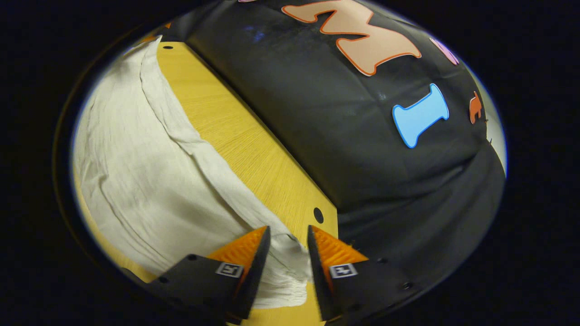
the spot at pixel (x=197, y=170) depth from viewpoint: 170mm.
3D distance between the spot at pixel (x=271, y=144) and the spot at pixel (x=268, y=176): 130mm.
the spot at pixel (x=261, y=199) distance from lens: 264mm.
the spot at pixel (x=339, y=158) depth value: 427mm.
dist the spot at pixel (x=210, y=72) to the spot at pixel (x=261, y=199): 477mm.
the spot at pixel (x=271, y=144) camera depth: 410mm.
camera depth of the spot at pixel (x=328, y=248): 92mm.
